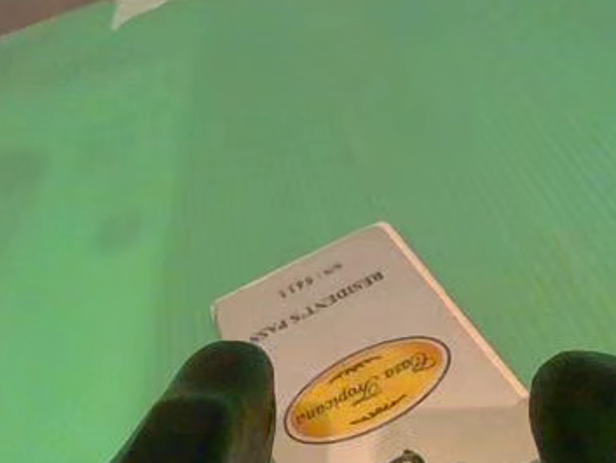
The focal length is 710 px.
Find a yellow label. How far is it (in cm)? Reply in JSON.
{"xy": [374, 385], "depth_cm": 16.1}
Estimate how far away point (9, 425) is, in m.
0.206
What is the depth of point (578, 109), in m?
0.230
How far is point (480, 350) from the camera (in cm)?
16.0
